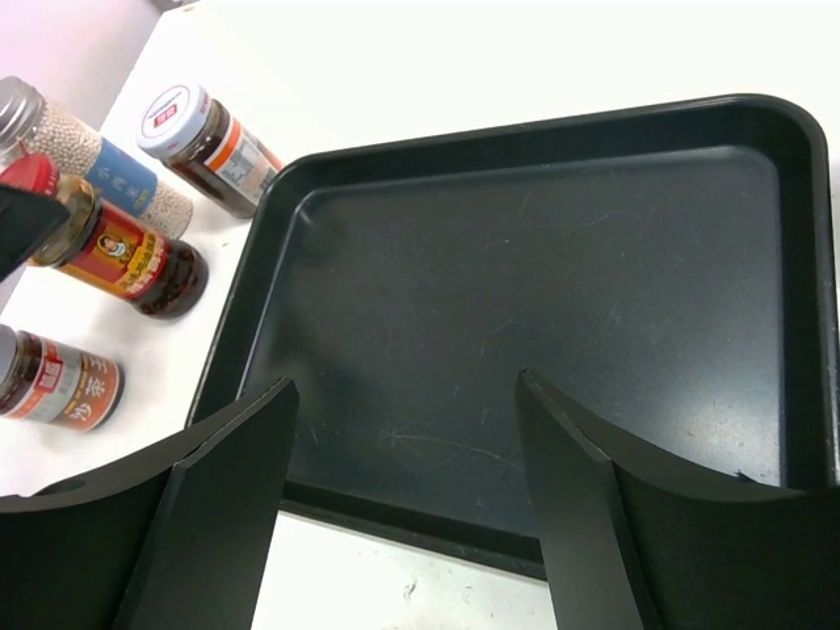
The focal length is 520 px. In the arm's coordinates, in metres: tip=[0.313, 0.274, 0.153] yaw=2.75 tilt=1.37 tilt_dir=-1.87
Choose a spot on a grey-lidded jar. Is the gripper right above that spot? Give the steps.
Grey-lidded jar: pixel (40, 125)
Spot straight below the gripper: (529, 467)
Error right in the picture ≈ -0.278 m
Error up in the picture ≈ 0.231 m
Picture right, in the arm's axes = (cos(yaw), sin(yaw)) = (cos(2.75), sin(2.75)) = (-0.924, 0.382)
Picture up, in the arm's axes = (-sin(yaw), cos(yaw)) = (-0.382, -0.924)
Move = error right * picture right + error up * picture up = -0.278 * (-0.924, 0.382) + 0.231 * (-0.382, -0.924) = (0.169, -0.320) m
Target = tip + move = (0.313, 0.274) + (0.169, -0.320) = (0.482, -0.046) m
Length of the move = sqrt(0.169^2 + (-0.320)^2) = 0.362 m
Lined up (within 0.02 m)? 0.362 >= 0.02, so no
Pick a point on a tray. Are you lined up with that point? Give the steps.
Tray: pixel (525, 263)
Spot straight below the gripper: (529, 467)
Error right in the picture ≈ 0.011 m
Error up in the picture ≈ 0.114 m
Picture right, in the arm's axes = (cos(yaw), sin(yaw)) = (cos(2.75), sin(2.75)) = (-0.924, 0.382)
Picture up, in the arm's axes = (-sin(yaw), cos(yaw)) = (-0.382, -0.924)
Move = error right * picture right + error up * picture up = 0.011 * (-0.924, 0.382) + 0.114 * (-0.382, -0.924) = (-0.054, -0.101) m
Target = tip + move = (0.313, 0.274) + (-0.054, -0.101) = (0.259, 0.173) m
Length of the move = sqrt((-0.054)^2 + (-0.101)^2) = 0.115 m
Lined up (within 0.02 m)? 0.115 >= 0.02, so no
